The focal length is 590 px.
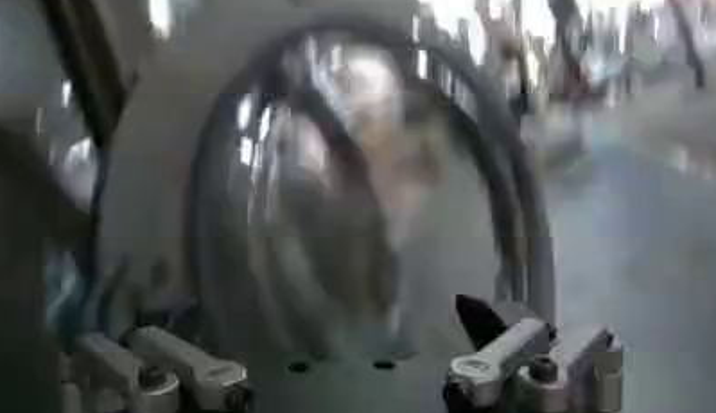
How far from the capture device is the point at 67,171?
0.404m

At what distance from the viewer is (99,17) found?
560 millimetres

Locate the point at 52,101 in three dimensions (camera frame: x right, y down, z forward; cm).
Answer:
(-22.5, -7.7, 41.4)

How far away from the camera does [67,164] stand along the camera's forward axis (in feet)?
1.329

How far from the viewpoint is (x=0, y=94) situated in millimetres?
360

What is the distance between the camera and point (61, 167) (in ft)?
1.314

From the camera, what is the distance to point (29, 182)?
14.84 inches

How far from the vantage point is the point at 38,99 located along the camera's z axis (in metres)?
0.390

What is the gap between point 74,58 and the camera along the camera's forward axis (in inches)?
22.22

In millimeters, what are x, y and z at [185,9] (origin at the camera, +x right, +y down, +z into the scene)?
(-198, -225, 651)
